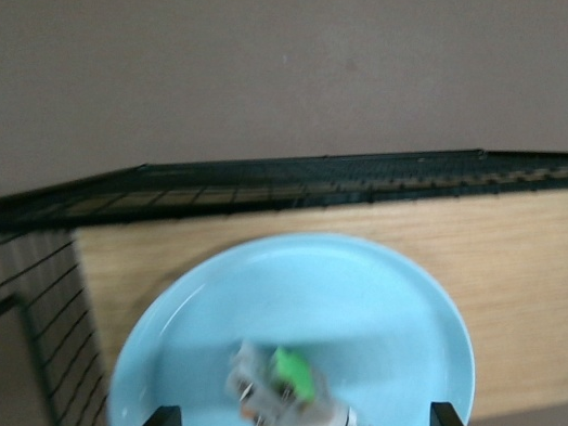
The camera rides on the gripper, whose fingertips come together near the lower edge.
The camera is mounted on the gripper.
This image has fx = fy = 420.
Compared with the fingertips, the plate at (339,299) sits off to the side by 1.3 cm to the right.
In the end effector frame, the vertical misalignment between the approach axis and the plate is 3.5 cm up.
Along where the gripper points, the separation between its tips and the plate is 5.4 cm.
